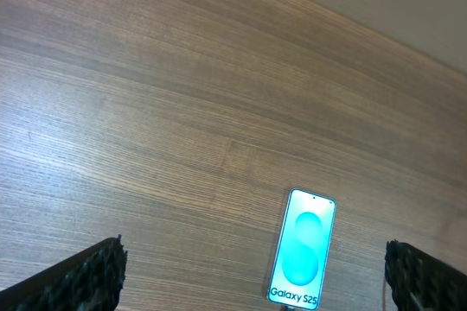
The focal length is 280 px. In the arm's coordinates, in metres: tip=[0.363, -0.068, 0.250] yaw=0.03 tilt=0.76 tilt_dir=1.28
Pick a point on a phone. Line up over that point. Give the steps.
Phone: at (307, 228)
Spot straight below the gripper: (198, 235)
Gap right in the image ~ 0.143 m
Gap up in the image ~ 0.010 m
Image right, in the arm's axes = (cos(yaw), sin(yaw)) = (cos(0.03), sin(0.03)) = (1.000, 0.030)
Image up, in the arm's axes = (-sin(yaw), cos(yaw)) = (-0.030, 1.000)
Move = gap right * image right + gap up * image up = 0.143 * (1.000, 0.030) + 0.010 * (-0.030, 1.000) = (0.143, 0.014) m
Goal = tip + move = (0.363, -0.068) + (0.143, 0.014) = (0.506, -0.054) m
Distance to move = sqrt(0.143**2 + 0.014**2) = 0.144 m
Lined up before moving (within 0.02 m)? 0.144 >= 0.02, so no
